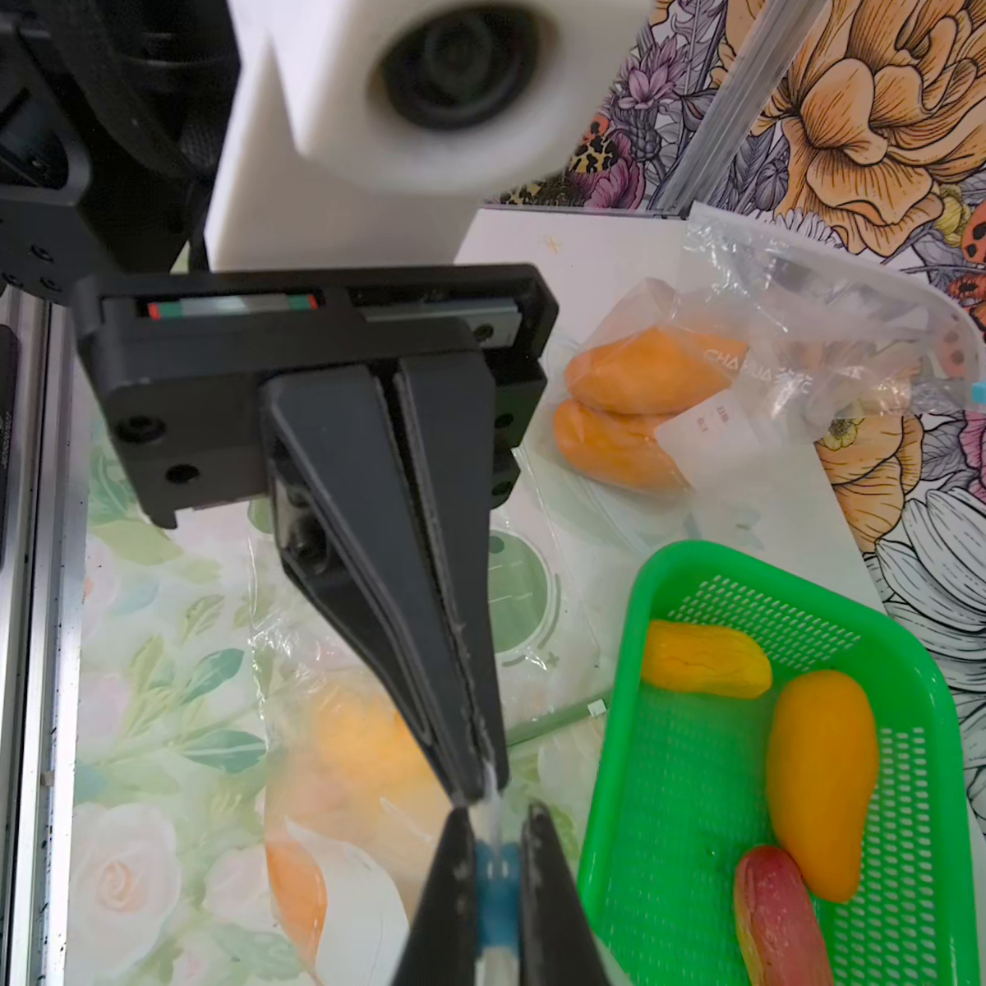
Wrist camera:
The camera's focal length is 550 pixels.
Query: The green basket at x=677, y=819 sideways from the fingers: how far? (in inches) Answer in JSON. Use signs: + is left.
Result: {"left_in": -5.4}
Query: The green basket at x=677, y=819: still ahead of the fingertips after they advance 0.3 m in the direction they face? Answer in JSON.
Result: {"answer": false}
